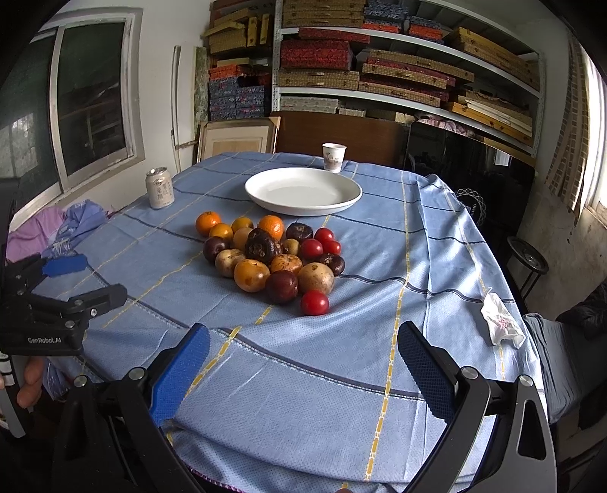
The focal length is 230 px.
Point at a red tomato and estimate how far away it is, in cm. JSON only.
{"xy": [315, 303], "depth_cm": 25.0}
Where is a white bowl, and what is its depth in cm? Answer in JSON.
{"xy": [283, 190], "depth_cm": 54.3}
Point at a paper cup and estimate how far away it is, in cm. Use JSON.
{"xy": [334, 153], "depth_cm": 65.5}
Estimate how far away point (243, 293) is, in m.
0.283
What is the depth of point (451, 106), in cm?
99.7
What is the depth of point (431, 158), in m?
1.176
